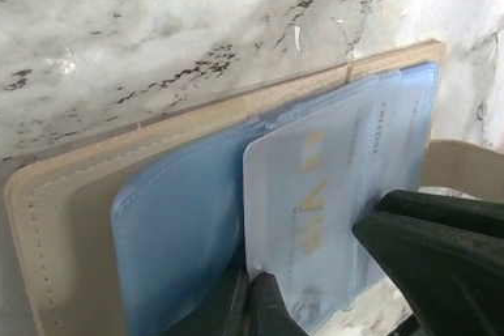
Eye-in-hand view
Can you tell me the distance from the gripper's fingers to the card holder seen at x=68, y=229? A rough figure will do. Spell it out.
Six centimetres
